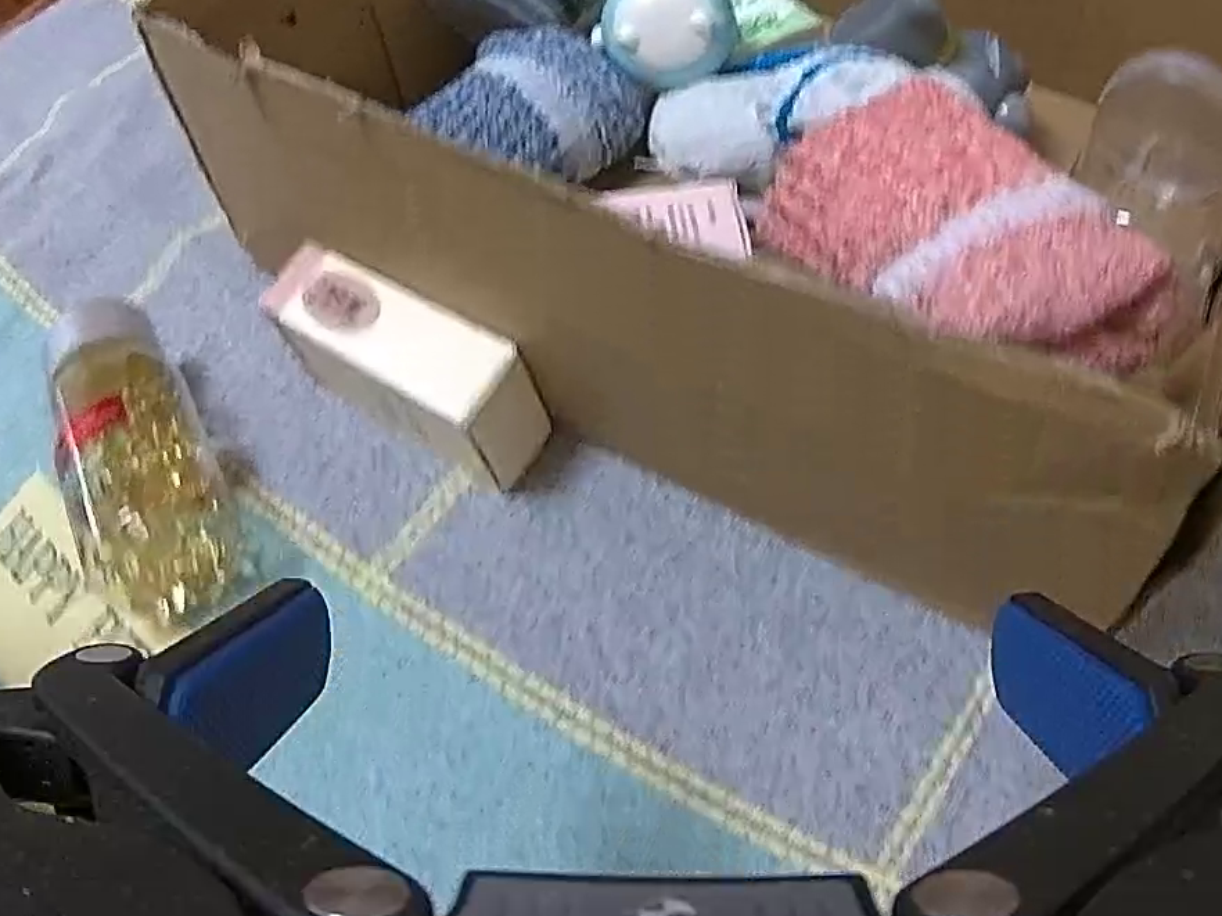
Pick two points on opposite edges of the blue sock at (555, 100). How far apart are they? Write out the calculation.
Actual span ≈ 6.4 cm
Edges: (461, 69), (646, 131)
Apparent span = √((646 − 461)² + (131 − 69)²) = 195 px
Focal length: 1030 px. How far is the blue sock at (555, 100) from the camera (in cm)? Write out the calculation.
Depth = focal length × actual span / apparent span = 1030 × 6.4 / 195 = 33.8 cm
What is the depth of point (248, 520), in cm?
27.2
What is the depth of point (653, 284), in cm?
19.2
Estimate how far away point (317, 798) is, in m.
0.221
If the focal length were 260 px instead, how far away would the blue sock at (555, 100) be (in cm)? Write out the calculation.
Depth = focal length × actual span / apparent span = 260 × 6.4 / 195 = 8.5 cm
